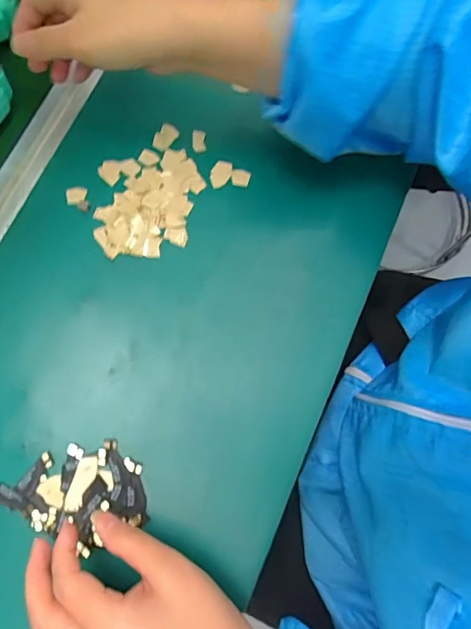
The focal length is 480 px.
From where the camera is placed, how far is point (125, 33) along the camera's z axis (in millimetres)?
330

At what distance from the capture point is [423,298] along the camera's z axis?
1.704 feet

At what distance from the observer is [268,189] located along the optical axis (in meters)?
0.44

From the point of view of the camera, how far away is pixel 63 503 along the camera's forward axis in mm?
344

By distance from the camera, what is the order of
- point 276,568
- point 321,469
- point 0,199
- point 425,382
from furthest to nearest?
point 276,568
point 321,469
point 0,199
point 425,382

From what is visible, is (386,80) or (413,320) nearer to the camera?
(386,80)

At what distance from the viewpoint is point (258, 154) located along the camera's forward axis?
17.53 inches

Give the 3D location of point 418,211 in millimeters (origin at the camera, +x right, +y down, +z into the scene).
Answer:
(450, -255, 1256)

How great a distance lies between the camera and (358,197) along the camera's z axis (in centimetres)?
43.8

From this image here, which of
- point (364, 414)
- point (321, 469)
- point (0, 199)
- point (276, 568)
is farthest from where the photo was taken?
point (276, 568)

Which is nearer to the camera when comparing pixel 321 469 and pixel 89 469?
pixel 89 469

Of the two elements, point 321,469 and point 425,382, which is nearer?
point 425,382

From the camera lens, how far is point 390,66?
1.109ft

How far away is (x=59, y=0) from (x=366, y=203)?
285 mm

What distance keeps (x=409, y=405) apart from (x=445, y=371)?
35mm

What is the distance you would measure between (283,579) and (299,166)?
0.43 metres

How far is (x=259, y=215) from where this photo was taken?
43.5 centimetres

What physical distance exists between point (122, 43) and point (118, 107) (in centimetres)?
10.1

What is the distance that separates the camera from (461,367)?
1.023 feet

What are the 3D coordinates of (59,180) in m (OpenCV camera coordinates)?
(-0.158, -0.118, 0.421)

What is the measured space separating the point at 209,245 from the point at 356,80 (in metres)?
0.17

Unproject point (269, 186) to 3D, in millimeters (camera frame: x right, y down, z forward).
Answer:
(29, -115, 441)

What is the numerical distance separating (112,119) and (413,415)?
34.9cm
